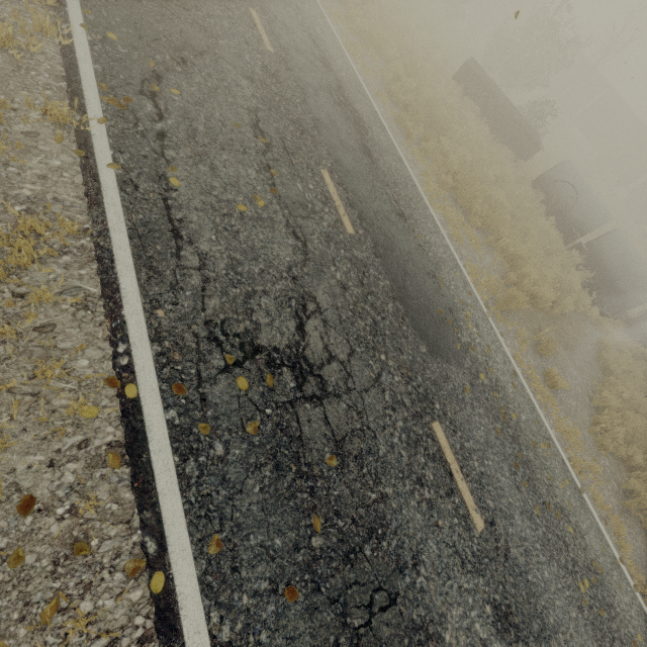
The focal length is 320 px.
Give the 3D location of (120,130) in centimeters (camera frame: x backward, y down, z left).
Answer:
(-425, -253, 267)

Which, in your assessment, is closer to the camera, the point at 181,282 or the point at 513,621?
the point at 181,282

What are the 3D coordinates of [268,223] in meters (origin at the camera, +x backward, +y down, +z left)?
(-4.86, -1.50, 0.83)

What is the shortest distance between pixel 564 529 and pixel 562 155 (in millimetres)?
32562

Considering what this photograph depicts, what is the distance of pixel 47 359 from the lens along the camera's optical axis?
2922 millimetres

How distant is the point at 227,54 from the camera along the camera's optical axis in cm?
628

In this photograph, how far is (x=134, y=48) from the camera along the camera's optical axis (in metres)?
5.05

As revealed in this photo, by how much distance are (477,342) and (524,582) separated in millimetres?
3941

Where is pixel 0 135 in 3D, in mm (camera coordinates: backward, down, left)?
(-3572, -2071, 3567)

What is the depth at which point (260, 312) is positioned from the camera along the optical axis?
412cm

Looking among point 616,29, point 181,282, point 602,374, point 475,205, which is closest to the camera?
point 181,282

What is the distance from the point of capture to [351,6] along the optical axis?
42.6 feet

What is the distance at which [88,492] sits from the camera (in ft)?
8.68

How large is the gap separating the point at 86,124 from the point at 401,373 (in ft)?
17.5

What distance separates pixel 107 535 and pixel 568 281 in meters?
15.3

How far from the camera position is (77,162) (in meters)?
3.87

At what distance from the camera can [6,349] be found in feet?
9.25

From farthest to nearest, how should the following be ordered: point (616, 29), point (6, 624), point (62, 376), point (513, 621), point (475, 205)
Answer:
point (616, 29) → point (475, 205) → point (513, 621) → point (62, 376) → point (6, 624)

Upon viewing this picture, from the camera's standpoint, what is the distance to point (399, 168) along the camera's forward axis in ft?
28.0

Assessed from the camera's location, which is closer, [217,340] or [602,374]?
[217,340]

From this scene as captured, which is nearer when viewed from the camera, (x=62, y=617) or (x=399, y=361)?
(x=62, y=617)
